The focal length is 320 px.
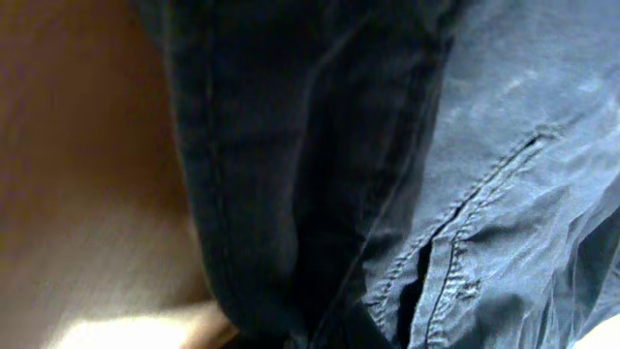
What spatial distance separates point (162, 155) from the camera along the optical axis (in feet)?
0.203

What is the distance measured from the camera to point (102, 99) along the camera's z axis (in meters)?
0.052

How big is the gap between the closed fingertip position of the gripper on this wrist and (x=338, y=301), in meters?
0.026

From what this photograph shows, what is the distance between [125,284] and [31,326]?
0.055 ft

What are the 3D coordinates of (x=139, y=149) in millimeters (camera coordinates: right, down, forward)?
(-33, -5, 59)

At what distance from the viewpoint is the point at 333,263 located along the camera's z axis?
87 mm

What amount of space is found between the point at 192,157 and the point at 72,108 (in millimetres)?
22

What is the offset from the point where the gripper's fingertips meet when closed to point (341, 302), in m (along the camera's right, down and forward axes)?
(0.008, -0.005, -0.025)

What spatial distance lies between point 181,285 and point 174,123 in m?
0.041

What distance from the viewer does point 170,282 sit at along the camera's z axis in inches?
2.96

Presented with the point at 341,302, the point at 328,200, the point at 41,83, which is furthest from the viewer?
the point at 328,200

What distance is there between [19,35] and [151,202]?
33 mm

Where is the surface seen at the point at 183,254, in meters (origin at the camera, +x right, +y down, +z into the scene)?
(-0.030, 0.019, 0.074)

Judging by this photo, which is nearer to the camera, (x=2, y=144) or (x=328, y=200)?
(x=2, y=144)

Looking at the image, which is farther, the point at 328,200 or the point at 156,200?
the point at 328,200

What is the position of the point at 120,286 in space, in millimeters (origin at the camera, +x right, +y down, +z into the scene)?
(-42, 24, 68)

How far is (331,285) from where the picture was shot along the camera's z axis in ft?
0.259

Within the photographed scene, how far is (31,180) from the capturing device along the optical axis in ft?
0.168

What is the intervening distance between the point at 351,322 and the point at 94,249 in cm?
5.3

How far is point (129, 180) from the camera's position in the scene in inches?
2.37

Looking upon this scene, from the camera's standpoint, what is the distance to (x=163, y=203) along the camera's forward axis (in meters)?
0.066

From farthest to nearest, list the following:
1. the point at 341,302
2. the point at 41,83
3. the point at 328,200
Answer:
1. the point at 328,200
2. the point at 341,302
3. the point at 41,83

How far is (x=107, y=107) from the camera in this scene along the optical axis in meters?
0.053
